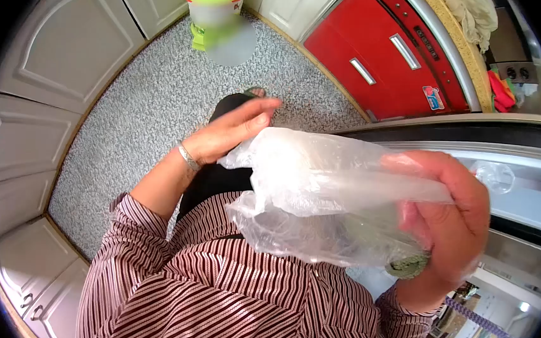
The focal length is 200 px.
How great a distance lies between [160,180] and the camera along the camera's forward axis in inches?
10.17

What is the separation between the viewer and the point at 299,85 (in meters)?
0.920

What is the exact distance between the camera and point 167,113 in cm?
78.9

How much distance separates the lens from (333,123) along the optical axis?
976mm

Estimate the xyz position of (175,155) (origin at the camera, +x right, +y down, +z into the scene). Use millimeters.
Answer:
(-142, -21, 266)

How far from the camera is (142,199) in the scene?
0.818 feet

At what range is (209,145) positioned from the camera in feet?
0.874

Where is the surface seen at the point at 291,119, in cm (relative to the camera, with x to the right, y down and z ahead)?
(10.3, -24.0, 92.8)

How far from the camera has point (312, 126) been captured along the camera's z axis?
0.948 m

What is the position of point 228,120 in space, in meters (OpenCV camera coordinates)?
(-0.062, -0.072, 0.279)

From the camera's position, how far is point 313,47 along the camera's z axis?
2.578ft

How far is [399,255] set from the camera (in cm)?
11.9

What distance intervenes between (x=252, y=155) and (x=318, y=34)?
755 millimetres
